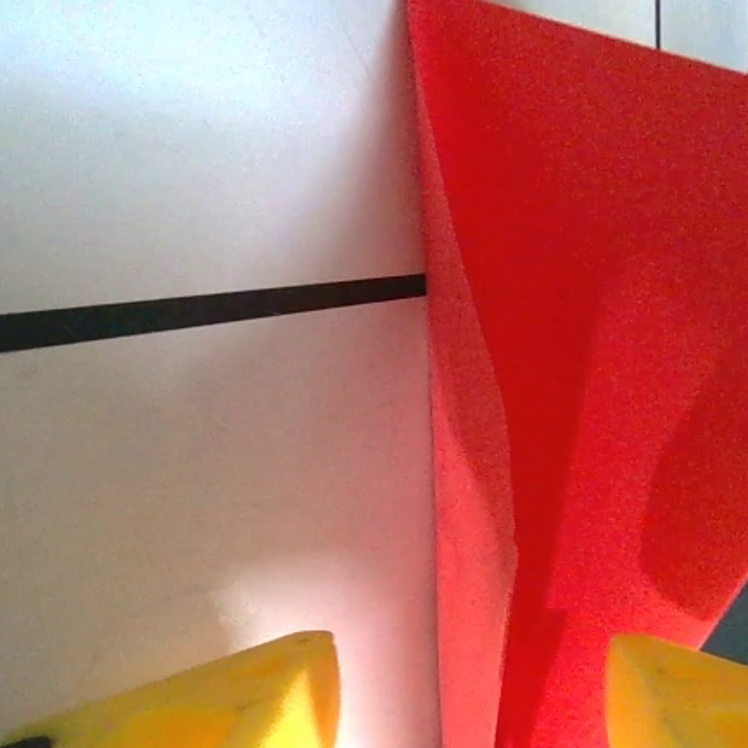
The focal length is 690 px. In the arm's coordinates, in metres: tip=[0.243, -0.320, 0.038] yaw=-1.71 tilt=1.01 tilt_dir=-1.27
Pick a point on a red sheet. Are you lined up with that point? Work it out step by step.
Red sheet: pixel (688, 258)
Going straight down, the gripper lands at: (321, 619)
Gap right in the picture ≈ 0.032 m
Gap up in the picture ≈ 0.057 m
Picture right, in the arm's axes = (cos(yaw), sin(yaw)) = (cos(-1.71), sin(-1.71)) = (-0.139, -0.990)
Picture up, in the arm's axes = (-sin(yaw), cos(yaw)) = (0.990, -0.139)
Move = gap right · picture right + gap up · picture up = 0.032 · (-0.139, -0.990) + 0.057 · (0.990, -0.139) = (0.052, -0.040) m
New position = tip + move = (0.243, -0.320) + (0.052, -0.040) = (0.295, -0.360) m
Distance to move = √(0.052² + (-0.040)²) = 0.066 m
Lined up (within 0.02 m)? 0.066 ≥ 0.02, so no
